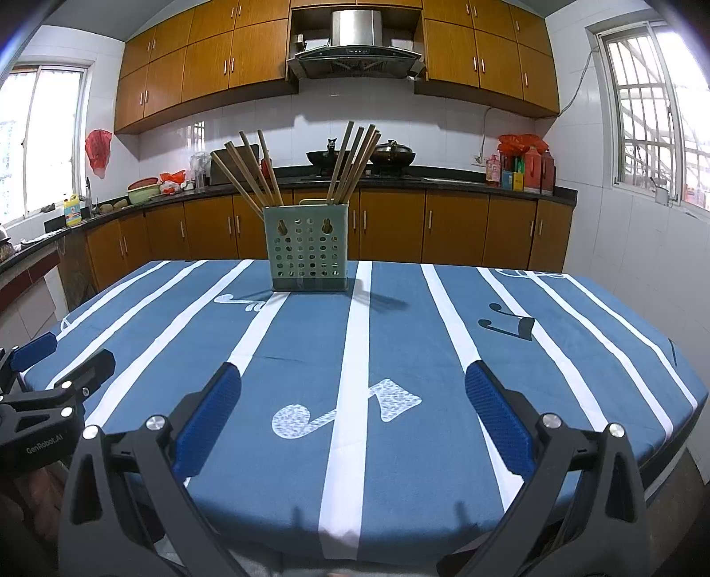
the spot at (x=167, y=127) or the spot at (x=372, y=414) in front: The spot at (x=372, y=414)
